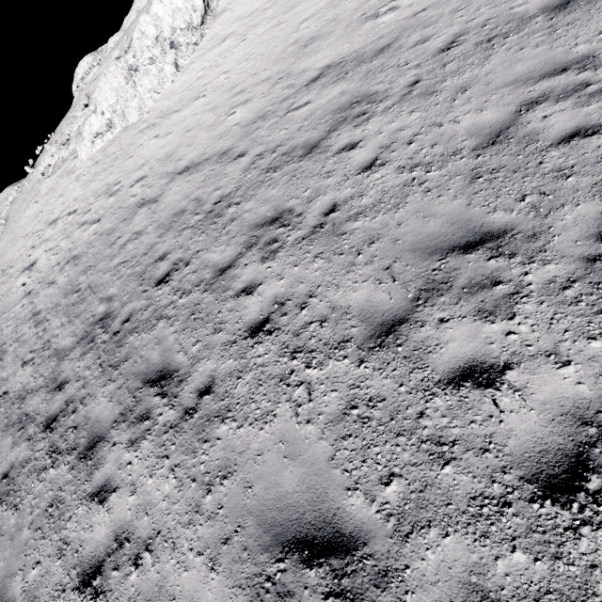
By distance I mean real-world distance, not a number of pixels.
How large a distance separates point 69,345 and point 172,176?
7.17m

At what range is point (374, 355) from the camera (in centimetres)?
394

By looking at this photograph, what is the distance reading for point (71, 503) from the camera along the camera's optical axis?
201 inches

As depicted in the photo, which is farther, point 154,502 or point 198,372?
point 198,372

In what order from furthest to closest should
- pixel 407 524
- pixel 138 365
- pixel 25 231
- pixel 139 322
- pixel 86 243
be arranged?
pixel 25 231, pixel 86 243, pixel 139 322, pixel 138 365, pixel 407 524

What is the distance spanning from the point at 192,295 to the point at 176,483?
12.5ft

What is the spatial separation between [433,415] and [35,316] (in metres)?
14.7

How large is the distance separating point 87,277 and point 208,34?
15509 millimetres

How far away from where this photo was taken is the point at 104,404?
620cm

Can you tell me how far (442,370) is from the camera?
3443mm

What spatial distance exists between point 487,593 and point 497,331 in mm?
2323

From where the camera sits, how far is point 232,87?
43.1 feet

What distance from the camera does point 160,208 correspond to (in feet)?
35.3

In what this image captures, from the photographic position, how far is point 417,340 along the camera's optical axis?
378cm

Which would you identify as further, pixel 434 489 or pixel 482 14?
pixel 482 14

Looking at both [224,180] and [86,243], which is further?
[86,243]

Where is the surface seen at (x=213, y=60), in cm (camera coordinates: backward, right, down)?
(-1547, -447, -1235)

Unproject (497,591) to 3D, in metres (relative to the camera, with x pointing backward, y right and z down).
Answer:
(-2.34, 1.52, 2.25)

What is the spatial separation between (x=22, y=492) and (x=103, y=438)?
2.38 meters

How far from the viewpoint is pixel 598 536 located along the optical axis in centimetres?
226

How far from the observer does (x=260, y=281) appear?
5918 millimetres

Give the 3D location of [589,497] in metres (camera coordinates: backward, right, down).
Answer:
(-2.39, 2.29, 1.56)

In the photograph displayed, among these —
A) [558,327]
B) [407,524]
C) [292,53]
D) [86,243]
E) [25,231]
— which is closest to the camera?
[407,524]
